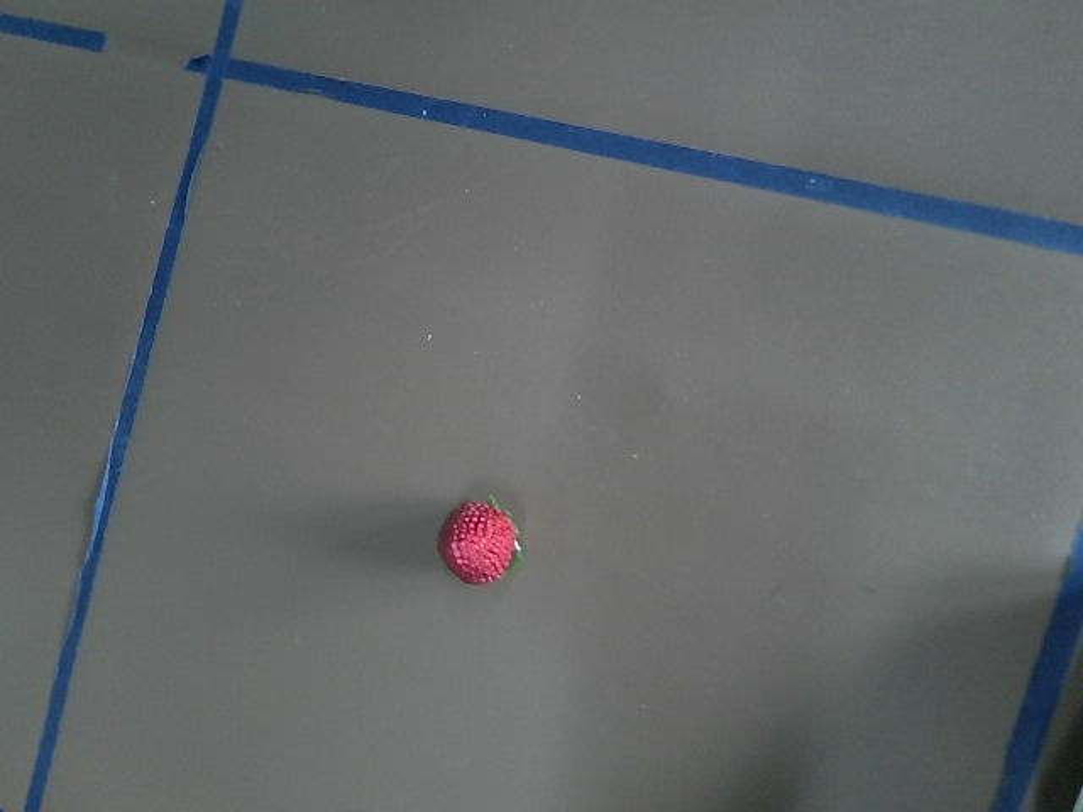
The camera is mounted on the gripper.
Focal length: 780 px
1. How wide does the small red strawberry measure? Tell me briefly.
For the small red strawberry, the width is 32 millimeters.
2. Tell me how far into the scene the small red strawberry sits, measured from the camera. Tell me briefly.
The small red strawberry lies at roughly 297 millimeters from the camera.
